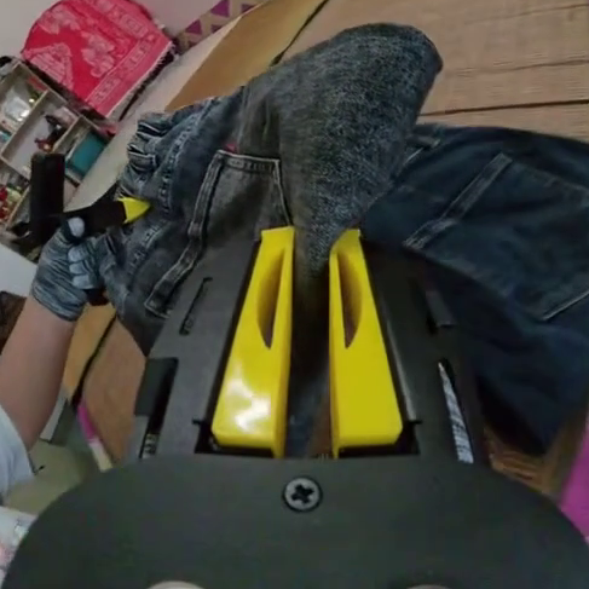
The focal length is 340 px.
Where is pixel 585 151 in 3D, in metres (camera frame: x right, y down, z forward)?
(0.260, -0.114, 0.216)

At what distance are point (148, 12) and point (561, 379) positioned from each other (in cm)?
332.0

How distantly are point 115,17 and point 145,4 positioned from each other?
0.911 ft

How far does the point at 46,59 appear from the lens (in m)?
1.840

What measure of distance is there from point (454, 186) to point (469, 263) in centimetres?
8.6

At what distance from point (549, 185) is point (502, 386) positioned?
174mm

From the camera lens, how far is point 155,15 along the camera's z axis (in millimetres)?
2071

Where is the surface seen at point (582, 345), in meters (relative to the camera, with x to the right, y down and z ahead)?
(0.199, 0.045, 0.190)

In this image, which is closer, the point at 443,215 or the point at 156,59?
the point at 443,215

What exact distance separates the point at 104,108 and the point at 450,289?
2934 millimetres

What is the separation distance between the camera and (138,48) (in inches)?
84.66

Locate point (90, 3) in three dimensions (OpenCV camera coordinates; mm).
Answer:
(-1741, -2249, 1811)

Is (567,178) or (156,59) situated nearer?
(567,178)

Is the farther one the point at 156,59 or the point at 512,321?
the point at 156,59

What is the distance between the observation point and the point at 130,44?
2.103m

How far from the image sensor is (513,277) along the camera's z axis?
0.235 meters

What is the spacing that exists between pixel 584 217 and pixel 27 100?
11.424ft

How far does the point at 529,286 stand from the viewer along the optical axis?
0.225 metres

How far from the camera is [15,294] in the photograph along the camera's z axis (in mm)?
2104

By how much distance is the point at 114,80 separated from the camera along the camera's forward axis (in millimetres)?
2166

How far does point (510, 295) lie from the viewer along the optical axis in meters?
0.233
